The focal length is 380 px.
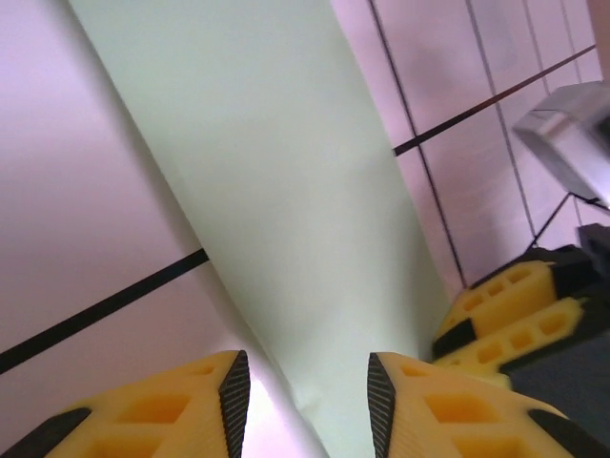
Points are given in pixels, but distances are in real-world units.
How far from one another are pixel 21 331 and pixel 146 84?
2.65 inches

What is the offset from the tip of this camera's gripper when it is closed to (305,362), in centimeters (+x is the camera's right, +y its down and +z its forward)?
(-0.1, 1.0, 3.3)

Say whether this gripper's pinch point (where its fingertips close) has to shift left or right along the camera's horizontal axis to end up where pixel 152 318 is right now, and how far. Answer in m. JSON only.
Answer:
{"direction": "left", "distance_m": 0.040}

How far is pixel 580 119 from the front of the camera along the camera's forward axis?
115mm

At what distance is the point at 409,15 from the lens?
7.27 inches

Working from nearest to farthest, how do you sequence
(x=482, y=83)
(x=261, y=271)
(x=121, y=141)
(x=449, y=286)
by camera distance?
1. (x=121, y=141)
2. (x=261, y=271)
3. (x=449, y=286)
4. (x=482, y=83)

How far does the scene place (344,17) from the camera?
0.15 metres

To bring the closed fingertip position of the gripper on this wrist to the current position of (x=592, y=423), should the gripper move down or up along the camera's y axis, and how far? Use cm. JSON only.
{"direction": "down", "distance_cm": 2.7}

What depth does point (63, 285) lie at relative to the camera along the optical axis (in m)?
0.09

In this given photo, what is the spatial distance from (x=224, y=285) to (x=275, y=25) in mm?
91

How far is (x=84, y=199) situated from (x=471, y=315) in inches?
6.18

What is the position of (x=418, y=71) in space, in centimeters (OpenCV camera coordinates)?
(5.7, -7.9, 18.6)

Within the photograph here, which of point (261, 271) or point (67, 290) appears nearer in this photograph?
point (67, 290)

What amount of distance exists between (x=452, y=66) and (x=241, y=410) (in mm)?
203

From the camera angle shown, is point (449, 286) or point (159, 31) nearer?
point (159, 31)

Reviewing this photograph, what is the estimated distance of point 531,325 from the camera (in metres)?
0.14

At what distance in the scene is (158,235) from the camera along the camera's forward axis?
100mm

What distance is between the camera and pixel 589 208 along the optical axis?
345mm

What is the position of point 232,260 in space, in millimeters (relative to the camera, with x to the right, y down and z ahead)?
(-21, 9, 113)

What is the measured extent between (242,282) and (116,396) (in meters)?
0.05

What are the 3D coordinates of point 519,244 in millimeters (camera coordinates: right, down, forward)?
(140, 9, 242)

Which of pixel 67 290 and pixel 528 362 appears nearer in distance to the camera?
pixel 67 290

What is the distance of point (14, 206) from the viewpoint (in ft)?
0.27

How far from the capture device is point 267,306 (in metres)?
0.12

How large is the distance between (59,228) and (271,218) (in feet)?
0.19

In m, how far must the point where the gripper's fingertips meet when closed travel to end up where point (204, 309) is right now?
0.03

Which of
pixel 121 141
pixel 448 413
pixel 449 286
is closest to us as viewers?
pixel 448 413
